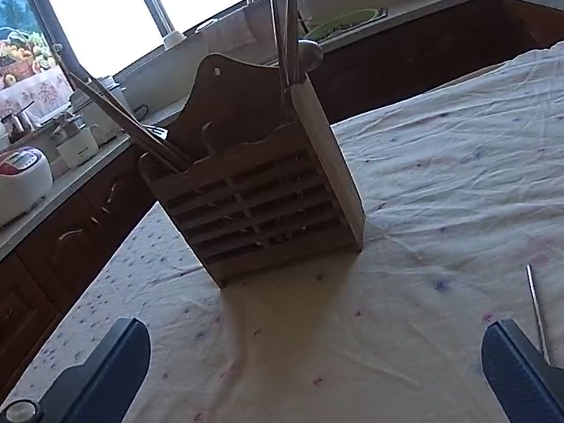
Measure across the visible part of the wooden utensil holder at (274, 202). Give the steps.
True size ≈ 18.9 cm
Edges: (200, 67), (285, 264)
Apparent size = sqrt((285 - 200)^2 + (264 - 67)^2) = 215 px
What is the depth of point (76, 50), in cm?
224.4
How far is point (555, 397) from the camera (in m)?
0.07
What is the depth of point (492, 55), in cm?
124.7
